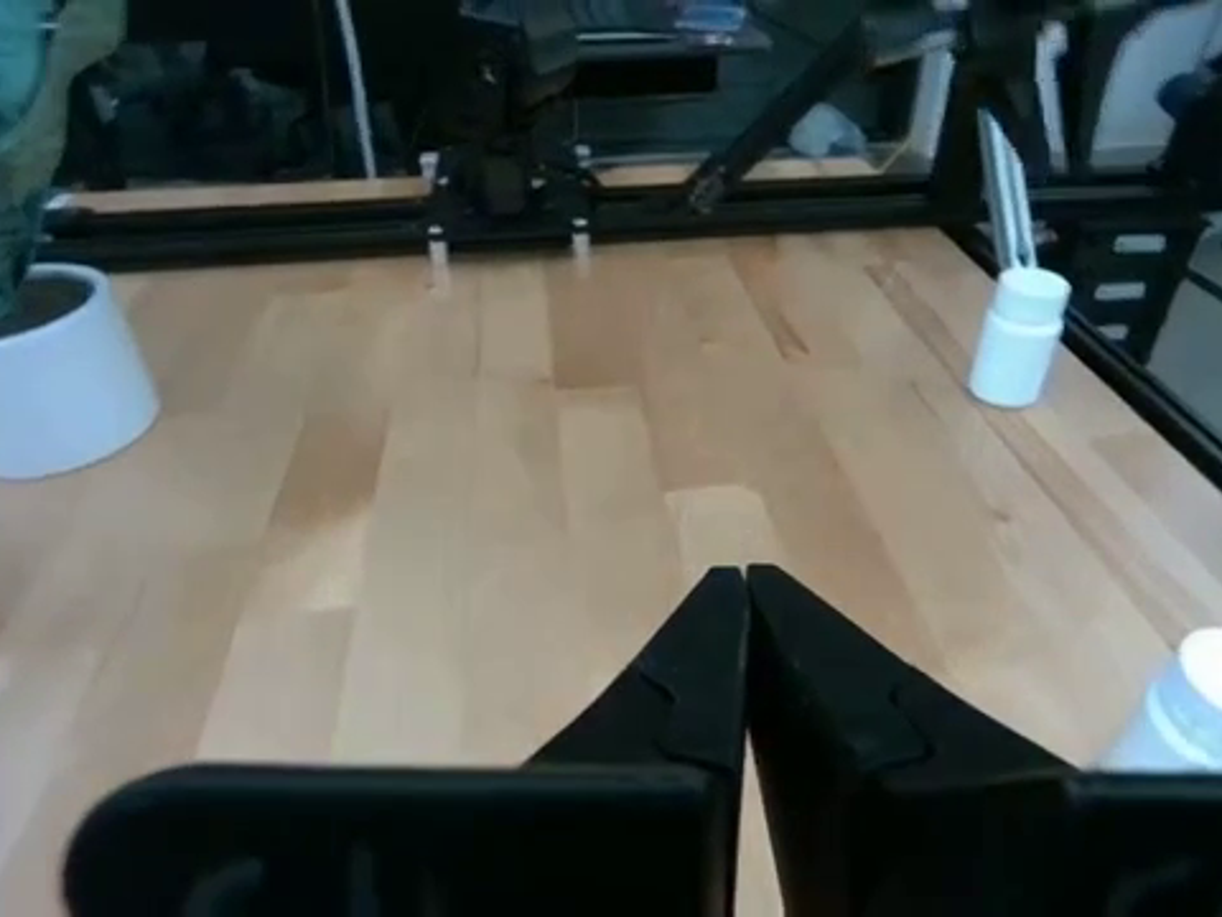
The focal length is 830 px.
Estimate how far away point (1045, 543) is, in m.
0.380
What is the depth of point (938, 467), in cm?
42.6
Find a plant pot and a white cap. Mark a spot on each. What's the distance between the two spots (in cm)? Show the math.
Plant pot: pixel (36, 398), depth ≈ 38.6 cm
White cap: pixel (1032, 291), depth ≈ 43.4 cm
Difference in the image plane ≈ 49.5 cm
Depth difference = 43.4 - 38.6 = 4.8 cm
Straight-line distance = √(difference in the image plane² + depth difference²) = √(49.5² + 4.8²) = 49.7 cm
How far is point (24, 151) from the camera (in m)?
0.354
